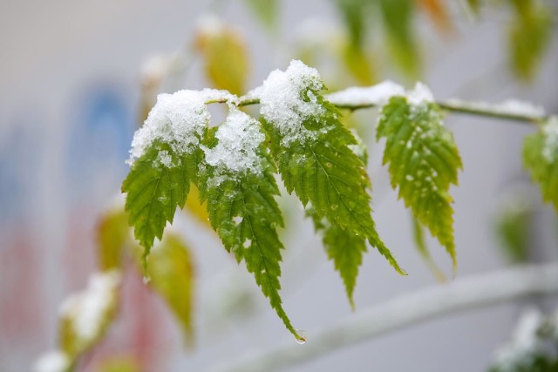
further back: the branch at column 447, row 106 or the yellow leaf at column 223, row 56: yellow leaf
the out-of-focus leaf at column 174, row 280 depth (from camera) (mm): 256
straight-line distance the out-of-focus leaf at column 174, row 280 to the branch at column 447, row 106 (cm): 10.3
